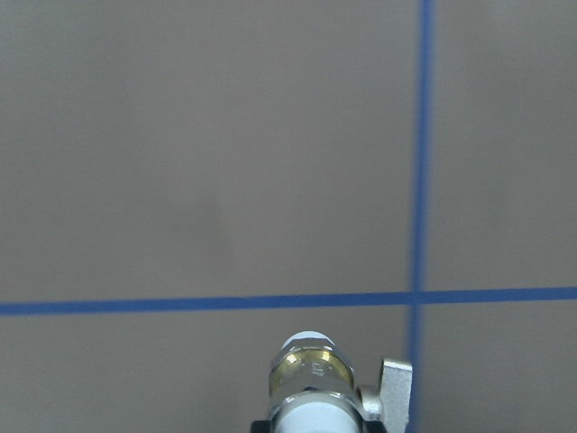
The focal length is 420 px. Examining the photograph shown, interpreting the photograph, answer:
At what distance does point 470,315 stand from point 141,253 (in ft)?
0.865

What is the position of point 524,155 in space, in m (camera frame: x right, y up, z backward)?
(0.186, 0.049, -0.330)

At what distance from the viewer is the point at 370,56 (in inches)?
12.61

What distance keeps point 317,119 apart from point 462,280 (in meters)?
0.172

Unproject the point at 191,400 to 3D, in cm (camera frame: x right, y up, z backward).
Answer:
(-7.7, -14.4, -33.0)

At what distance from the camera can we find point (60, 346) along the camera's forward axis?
0.323m

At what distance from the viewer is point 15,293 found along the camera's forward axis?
32.0 cm

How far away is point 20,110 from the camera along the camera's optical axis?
1.023 feet

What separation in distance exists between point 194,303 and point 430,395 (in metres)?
0.203

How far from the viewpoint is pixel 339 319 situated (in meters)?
0.331

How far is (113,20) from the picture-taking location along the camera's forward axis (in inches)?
12.25

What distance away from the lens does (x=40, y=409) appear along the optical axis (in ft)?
1.067

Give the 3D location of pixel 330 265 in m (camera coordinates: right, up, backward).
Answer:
(0.033, -0.037, -0.328)

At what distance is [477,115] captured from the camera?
1.070ft

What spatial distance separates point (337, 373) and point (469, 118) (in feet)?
0.778

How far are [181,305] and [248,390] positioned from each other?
0.086 m

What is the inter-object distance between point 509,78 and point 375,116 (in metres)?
0.110

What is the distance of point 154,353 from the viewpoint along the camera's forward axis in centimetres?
32.7
